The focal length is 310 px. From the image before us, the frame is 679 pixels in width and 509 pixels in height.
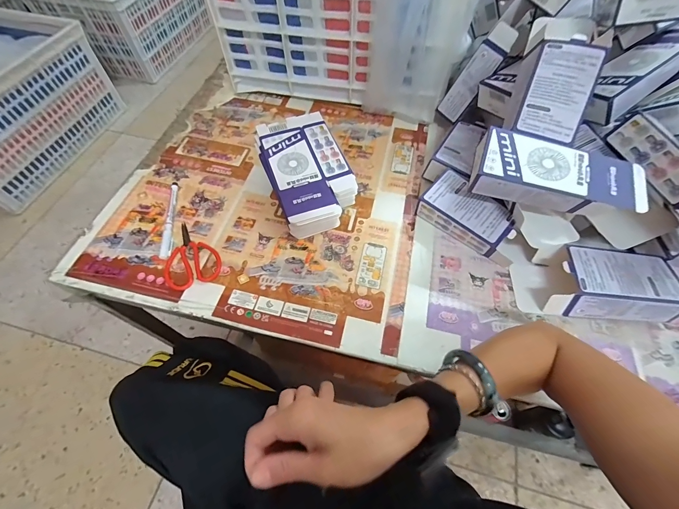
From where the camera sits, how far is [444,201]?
46.4 centimetres

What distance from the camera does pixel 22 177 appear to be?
4.390ft

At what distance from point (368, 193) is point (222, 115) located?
1.149ft

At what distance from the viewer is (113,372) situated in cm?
103.2

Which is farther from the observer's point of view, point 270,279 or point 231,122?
point 231,122

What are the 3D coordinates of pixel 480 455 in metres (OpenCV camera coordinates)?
(0.424, 0.604, 0.926)

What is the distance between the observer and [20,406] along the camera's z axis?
95.7cm

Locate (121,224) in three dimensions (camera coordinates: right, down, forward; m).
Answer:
(-0.340, -0.048, 0.480)

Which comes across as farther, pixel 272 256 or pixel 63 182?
pixel 63 182

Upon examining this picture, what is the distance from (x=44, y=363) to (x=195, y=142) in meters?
1.016

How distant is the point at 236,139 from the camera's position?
0.591m

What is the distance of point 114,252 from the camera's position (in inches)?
17.93

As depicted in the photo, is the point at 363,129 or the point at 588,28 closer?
the point at 588,28

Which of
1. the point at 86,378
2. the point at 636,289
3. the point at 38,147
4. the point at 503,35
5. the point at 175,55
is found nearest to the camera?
the point at 636,289

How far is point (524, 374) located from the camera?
1.027 ft

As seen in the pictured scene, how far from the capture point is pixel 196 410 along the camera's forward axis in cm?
43.0

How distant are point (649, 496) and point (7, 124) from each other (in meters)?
1.984

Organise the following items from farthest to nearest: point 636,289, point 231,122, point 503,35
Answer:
point 231,122 > point 503,35 > point 636,289

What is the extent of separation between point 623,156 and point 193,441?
2.289 feet

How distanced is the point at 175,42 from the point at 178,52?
2.04 inches

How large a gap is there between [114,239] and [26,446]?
94.4 centimetres

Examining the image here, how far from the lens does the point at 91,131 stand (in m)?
1.592

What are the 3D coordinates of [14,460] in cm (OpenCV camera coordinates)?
(-94.8, 60.3, 89.9)
